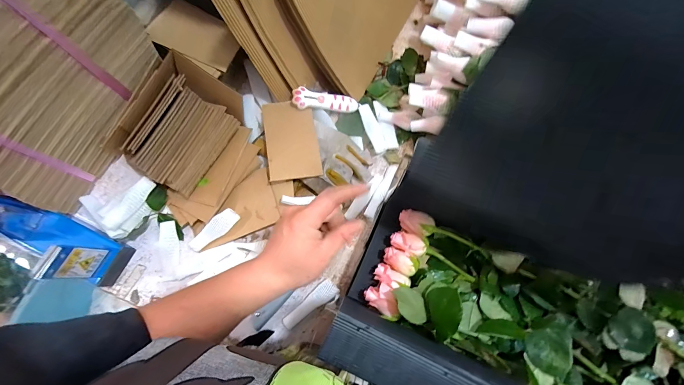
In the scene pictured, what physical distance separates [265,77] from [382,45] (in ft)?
0.75

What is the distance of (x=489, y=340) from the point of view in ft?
1.17

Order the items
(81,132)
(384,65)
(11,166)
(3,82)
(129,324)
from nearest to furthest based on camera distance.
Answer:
(129,324) → (3,82) → (11,166) → (81,132) → (384,65)

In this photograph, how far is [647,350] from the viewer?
336 mm

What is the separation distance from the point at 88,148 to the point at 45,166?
0.193ft

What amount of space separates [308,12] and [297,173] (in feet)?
0.77

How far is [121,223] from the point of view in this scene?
454 mm

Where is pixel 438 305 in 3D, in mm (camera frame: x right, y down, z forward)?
(109, 127, 340)

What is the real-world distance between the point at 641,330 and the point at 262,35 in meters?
0.58

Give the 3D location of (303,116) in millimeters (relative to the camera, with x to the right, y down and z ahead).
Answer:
(-63, -125, 495)

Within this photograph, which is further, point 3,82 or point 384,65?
point 384,65

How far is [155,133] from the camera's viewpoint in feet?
1.49

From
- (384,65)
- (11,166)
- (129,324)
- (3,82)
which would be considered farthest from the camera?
(384,65)

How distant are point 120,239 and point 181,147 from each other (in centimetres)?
17.1

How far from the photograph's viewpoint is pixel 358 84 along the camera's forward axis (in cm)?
52.2

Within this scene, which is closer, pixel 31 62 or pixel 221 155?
pixel 31 62

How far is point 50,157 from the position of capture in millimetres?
408

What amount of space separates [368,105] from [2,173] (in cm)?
50.2

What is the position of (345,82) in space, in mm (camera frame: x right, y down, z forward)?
(6, -185, 504)

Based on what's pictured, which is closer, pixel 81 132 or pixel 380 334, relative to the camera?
pixel 380 334

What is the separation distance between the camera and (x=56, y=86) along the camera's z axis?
1.234ft

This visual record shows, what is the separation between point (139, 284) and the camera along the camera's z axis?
45.5cm

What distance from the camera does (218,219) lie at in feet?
1.44
